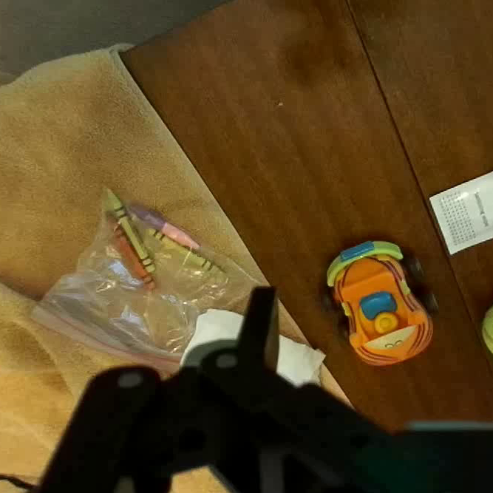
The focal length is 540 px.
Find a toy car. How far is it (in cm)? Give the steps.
Location: (388, 316)
Opposite edges: (353, 247), (403, 360)
Apparent span = √((403 - 353)² + (360 - 247)²) = 124 px
True span ≈ 11.6 cm
Distance = focal length · true span / apparent span = 540 · 11.6 / 124 = 50.5 cm
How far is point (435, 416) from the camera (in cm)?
60.1
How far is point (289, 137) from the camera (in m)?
0.477
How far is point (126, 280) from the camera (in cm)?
49.7
